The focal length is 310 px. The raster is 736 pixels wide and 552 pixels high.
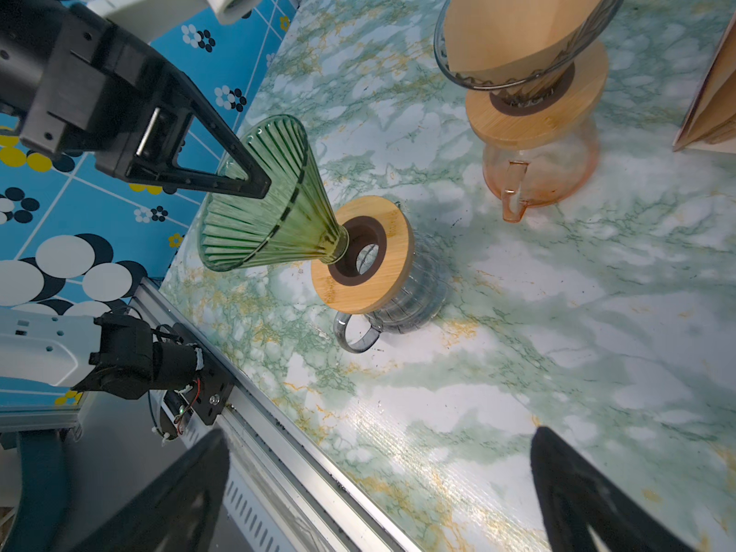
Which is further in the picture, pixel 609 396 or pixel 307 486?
pixel 307 486

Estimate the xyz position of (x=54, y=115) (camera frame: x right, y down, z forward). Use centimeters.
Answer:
(-14.2, -6.8, 14.3)

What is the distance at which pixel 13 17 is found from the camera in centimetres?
14.8

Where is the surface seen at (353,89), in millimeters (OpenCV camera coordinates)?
(-22, -292, 505)

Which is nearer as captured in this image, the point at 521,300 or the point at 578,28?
the point at 578,28

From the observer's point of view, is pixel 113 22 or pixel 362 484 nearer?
pixel 113 22

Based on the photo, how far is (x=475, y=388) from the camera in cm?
28.6

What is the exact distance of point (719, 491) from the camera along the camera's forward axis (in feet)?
0.630

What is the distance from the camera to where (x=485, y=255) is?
0.314 m

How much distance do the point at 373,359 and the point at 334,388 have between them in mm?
61

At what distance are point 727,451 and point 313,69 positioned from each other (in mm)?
707

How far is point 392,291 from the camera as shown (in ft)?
0.792

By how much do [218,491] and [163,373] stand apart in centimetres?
43.1

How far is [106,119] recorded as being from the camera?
0.155 m

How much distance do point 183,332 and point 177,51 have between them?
1.717ft

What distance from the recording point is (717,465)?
19.5 cm

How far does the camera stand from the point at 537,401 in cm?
25.8

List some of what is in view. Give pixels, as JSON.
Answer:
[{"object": "wood-collared carafe", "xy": [366, 267]}, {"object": "ribbed green glass dripper", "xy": [265, 205]}]
